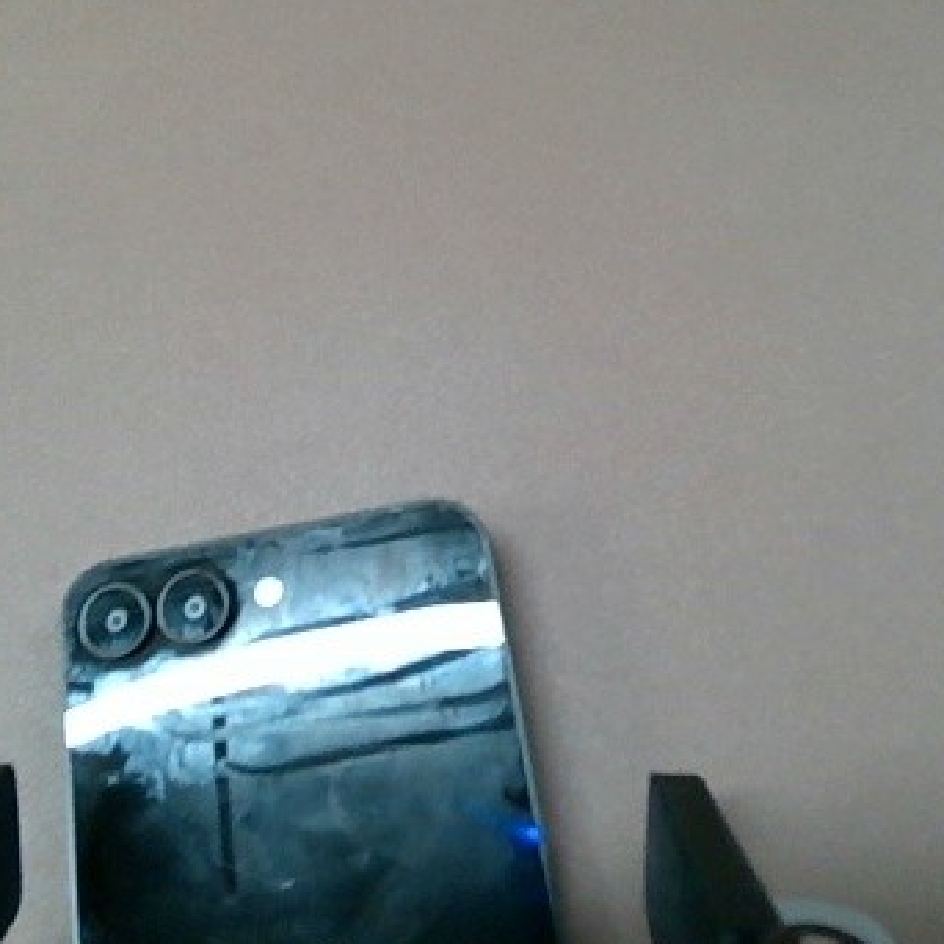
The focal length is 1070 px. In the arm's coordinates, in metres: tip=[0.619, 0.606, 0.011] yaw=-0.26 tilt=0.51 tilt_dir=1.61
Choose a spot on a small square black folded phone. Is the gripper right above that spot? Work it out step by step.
Small square black folded phone: at (307, 848)
Going straight down, the gripper lands at: (342, 798)
Error right in the picture ≈ -0.004 m
Error up in the picture ≈ -0.007 m
Picture right, in the arm's axes = (cos(yaw), sin(yaw)) = (cos(-0.26), sin(-0.26)) = (0.966, -0.257)
Picture up, in the arm's axes = (-sin(yaw), cos(yaw)) = (0.257, 0.966)
Move = error right × picture right + error up × picture up = -0.004 × (0.966, -0.257) + (-0.007) × (0.257, 0.966) = (-0.006, -0.006) m
New position = tip + move = (0.619, 0.606) + (-0.006, -0.006) = (0.613, 0.600) m
Length of the move = √((-0.006)² + (-0.006)²) = 0.008 m
Lined up (within 0.02 m)? 0.008 < 0.02, so yes
